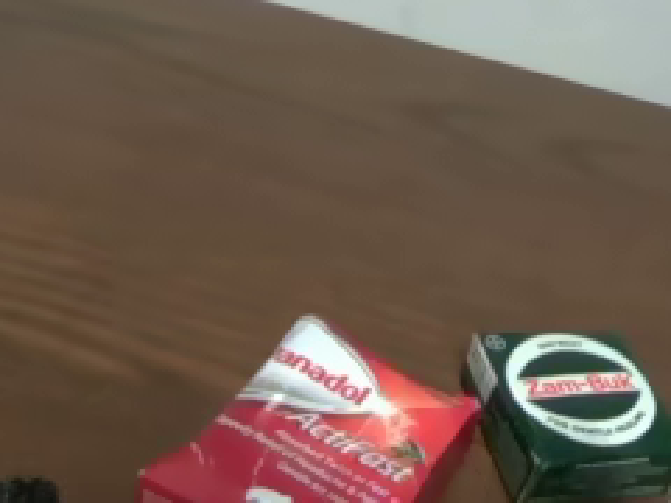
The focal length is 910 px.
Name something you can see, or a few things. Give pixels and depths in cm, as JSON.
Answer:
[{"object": "red packet", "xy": [308, 484], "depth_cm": 26.7}, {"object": "small green tin", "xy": [571, 412], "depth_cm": 32.0}]

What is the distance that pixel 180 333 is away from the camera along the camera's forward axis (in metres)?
0.366

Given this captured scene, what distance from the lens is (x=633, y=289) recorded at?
17.07 inches

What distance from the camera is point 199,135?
1.589 feet

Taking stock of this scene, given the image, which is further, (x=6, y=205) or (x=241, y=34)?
(x=241, y=34)

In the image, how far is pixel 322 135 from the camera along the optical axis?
0.504m

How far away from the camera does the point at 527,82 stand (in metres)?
0.608

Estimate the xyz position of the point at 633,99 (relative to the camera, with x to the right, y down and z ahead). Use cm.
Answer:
(21.1, -10.8, 61.8)

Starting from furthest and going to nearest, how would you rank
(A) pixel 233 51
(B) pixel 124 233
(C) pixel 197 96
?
1. (A) pixel 233 51
2. (C) pixel 197 96
3. (B) pixel 124 233

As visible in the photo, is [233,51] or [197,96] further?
[233,51]

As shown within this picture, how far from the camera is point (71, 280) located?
1.256ft

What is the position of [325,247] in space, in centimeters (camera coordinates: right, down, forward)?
(-0.3, -0.2, 42.5)

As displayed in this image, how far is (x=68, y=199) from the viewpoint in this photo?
16.75 inches

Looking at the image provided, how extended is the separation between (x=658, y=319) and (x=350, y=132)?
7.84 inches

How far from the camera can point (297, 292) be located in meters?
0.396

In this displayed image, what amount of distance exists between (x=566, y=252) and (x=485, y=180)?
7.0 cm

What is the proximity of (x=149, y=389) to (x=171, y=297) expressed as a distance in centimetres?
5.1

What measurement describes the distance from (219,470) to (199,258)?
5.98 inches
